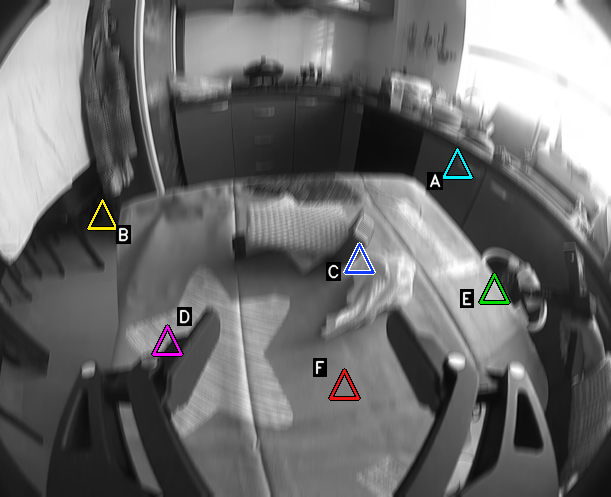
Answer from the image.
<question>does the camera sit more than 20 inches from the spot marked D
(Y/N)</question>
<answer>N</answer>
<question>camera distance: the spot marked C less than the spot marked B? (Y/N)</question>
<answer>Y</answer>
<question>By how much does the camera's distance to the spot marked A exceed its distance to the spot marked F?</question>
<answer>24.1 inches behind.</answer>
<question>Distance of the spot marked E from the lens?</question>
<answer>Maybe 12.2 inches.</answer>
